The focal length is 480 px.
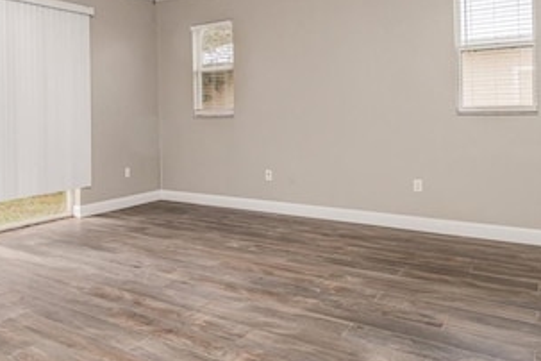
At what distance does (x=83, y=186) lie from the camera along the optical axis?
5.50 metres

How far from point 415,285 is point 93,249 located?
2594mm

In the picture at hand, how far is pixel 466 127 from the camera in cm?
514

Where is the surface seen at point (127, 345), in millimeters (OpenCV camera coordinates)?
(-764, 854, 2562)

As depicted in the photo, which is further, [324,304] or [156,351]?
[324,304]

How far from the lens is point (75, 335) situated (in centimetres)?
263

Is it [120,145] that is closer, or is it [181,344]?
[181,344]

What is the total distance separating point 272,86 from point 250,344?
12.5 ft

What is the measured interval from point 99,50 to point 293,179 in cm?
285

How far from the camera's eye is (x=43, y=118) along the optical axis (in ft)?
16.0

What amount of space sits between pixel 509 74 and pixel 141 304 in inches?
155

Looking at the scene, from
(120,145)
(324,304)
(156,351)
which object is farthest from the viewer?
(120,145)

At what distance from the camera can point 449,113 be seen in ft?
17.0

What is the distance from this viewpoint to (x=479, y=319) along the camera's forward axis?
10.6 ft

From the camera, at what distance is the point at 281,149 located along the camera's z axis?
599 centimetres

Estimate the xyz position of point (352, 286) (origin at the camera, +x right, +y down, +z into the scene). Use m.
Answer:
(0.51, 0.70, 3.66)

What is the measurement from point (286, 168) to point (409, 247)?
1.75m

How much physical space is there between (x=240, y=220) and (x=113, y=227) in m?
1.43

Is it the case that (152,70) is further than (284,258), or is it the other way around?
(152,70)

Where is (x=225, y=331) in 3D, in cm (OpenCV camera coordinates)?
(-28, 82, 282)

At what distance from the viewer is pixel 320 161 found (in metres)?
5.80

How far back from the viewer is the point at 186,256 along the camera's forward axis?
420 cm

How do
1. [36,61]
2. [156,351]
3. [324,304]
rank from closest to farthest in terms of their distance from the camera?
[156,351], [324,304], [36,61]
